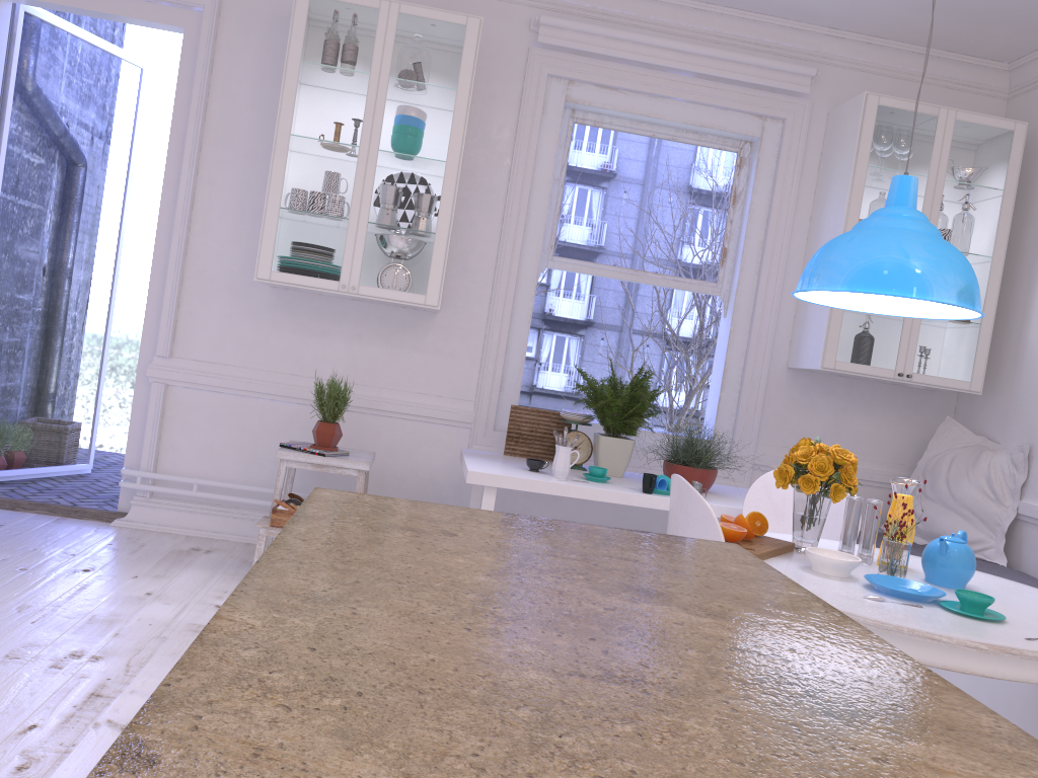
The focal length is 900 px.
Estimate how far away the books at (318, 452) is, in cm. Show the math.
Edge pixels: (279, 444), (348, 455)
Actual span ~ 30.6 cm
Apparent span = sqrt((348 - 279)**2 + (455 - 444)**2) = 70 px
Distance = focal length * actual span / apparent span = 900 * 30.6 / 70 = 393.4 cm
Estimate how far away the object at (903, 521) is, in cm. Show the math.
Edge pixels: (908, 478), (891, 575)
Actual span ~ 27.3 cm
Apparent span = sqrt((908 - 891)**2 + (575 - 478)**2) = 98 px
Distance = focal length * actual span / apparent span = 900 * 27.3 / 98 = 250.7 cm
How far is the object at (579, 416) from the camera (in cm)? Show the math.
Edge pixels: (559, 414), (594, 418)
Actual span ~ 16.1 cm
Apparent span = sqrt((594 - 559)**2 + (418 - 414)**2) = 35 px
Distance = focal length * actual span / apparent span = 900 * 16.1 / 35 = 414.0 cm
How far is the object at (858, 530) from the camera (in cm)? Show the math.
Edge pixels: (875, 498), (865, 563)
Actual span ~ 19.7 cm
Apparent span = sqrt((875 - 865)**2 + (563 - 498)**2) = 66 px
Distance = focal length * actual span / apparent span = 900 * 19.7 / 66 = 268.6 cm
